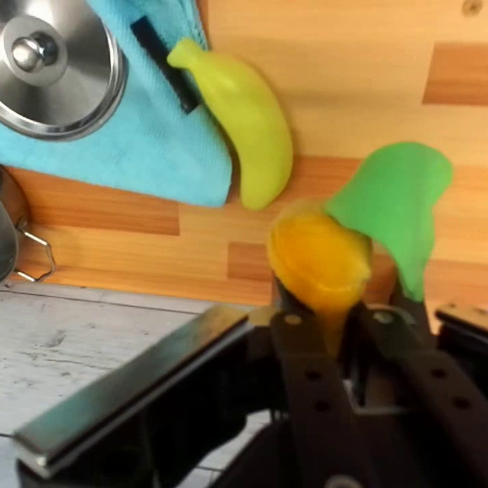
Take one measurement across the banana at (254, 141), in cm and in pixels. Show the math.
Actual size ~ 8.0 cm
Edges: (208, 51), (281, 193)
Apparent size = sqrt((281 - 208)**2 + (193 - 51)**2) = 160 px
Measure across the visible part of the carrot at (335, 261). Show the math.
Actual size ~ 2.6 cm
Edges: (292, 293), (368, 239)
Apparent size = sqrt((368 - 292)**2 + (293 - 239)**2) = 93 px
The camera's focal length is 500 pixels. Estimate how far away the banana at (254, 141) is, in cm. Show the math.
Distance = focal length * actual size / apparent size = 500 * 8.0 / 160 = 25.0 cm
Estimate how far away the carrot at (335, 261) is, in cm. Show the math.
Distance = focal length * actual size / apparent size = 500 * 2.6 / 93 = 14.0 cm
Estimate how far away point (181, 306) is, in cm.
32.9
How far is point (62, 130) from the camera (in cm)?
27.5
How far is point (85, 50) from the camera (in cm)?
25.4
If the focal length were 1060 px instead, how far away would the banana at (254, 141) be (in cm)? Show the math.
Distance = focal length * actual size / apparent size = 1060 * 8.0 / 160 = 53.0 cm
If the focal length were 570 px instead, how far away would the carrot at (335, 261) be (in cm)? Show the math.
Distance = focal length * actual size / apparent size = 570 * 2.6 / 93 = 15.9 cm
